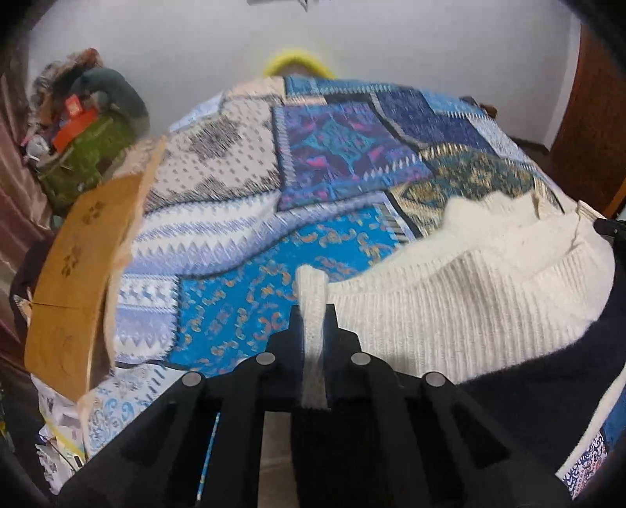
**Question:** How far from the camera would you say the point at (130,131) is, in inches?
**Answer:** Roughly 38.8 in.

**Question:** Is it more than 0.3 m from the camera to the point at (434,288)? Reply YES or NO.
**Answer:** NO

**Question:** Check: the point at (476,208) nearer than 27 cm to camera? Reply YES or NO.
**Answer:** YES

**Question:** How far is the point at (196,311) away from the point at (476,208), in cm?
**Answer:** The distance is about 30.4 cm.

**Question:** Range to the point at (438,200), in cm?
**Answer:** The depth is 21.8 cm.

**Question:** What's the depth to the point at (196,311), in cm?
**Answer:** It's 24.4 cm away.

